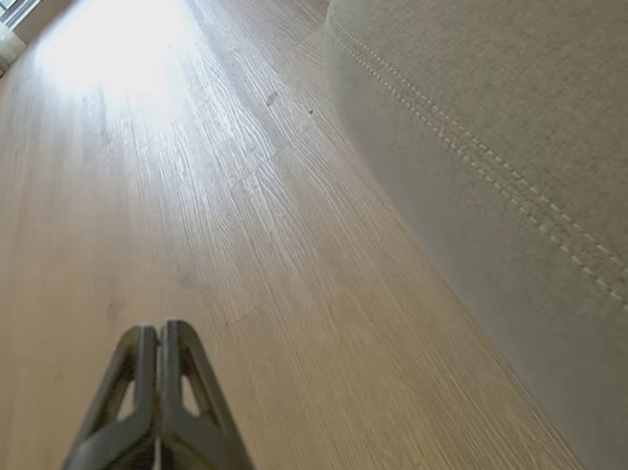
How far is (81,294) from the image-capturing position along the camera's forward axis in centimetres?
110.0

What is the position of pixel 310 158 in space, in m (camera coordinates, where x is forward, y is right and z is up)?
(0.966, -0.008, 0.118)

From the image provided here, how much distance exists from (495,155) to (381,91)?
12.8 cm

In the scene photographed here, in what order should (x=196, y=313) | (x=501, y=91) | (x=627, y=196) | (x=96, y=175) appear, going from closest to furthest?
(x=627, y=196) < (x=501, y=91) < (x=196, y=313) < (x=96, y=175)

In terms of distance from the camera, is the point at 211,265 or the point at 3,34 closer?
the point at 211,265

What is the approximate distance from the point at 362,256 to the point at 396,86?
42.0 centimetres

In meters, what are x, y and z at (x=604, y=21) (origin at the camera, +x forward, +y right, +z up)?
(0.276, 0.113, 0.086)

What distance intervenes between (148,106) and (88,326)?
697 mm

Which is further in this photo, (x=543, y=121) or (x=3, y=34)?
(x=3, y=34)

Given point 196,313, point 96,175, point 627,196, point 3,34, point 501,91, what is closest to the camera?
point 627,196

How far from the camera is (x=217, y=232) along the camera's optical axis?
97.5 cm

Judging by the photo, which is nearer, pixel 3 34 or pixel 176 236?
pixel 176 236

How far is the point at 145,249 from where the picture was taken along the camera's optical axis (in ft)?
3.518

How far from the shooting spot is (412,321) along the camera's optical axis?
68.3cm

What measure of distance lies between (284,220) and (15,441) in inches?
23.13

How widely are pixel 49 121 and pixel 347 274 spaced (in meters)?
1.610

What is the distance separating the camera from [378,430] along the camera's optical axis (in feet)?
2.032

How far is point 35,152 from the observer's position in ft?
6.078

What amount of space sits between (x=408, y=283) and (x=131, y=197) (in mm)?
722

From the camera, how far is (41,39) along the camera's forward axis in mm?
3099

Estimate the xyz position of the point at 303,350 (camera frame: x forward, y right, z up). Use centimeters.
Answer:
(72.8, -1.4, -13.8)

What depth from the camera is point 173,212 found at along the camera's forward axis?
3.606 feet

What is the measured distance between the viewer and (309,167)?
0.957 m
